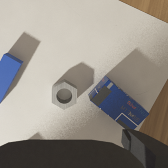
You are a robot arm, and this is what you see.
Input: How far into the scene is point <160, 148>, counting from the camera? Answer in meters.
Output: 0.123 meters
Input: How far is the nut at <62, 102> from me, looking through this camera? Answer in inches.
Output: 14.0 inches
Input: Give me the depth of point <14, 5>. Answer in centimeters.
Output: 32.9 centimeters
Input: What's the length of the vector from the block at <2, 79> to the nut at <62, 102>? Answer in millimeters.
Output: 98 millimeters
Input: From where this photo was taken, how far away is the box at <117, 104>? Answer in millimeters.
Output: 344 millimeters
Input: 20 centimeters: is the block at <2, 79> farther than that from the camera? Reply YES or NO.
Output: YES
